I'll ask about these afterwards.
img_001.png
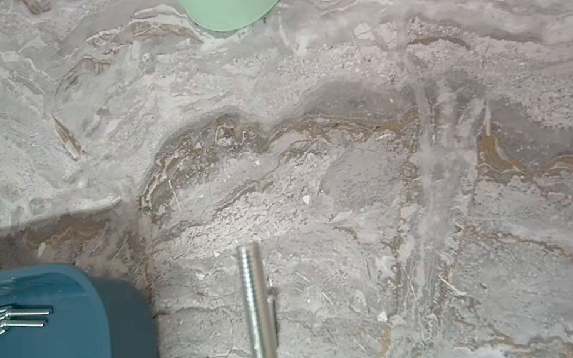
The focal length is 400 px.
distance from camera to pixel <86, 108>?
362 millimetres.

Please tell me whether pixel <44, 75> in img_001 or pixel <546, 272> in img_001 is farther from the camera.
Pixel <44, 75> in img_001.

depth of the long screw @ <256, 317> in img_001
90 millimetres.

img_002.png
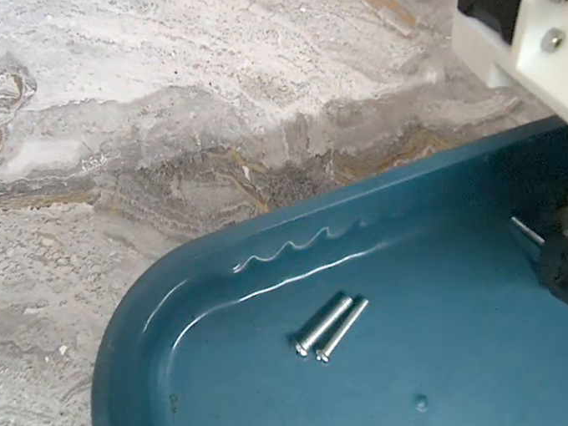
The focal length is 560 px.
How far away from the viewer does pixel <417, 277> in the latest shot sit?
260 millimetres.

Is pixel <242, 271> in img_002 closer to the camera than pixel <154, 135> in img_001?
Yep.

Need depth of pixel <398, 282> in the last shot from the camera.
259 millimetres.

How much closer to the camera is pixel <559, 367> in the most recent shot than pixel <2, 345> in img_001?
78 millimetres.

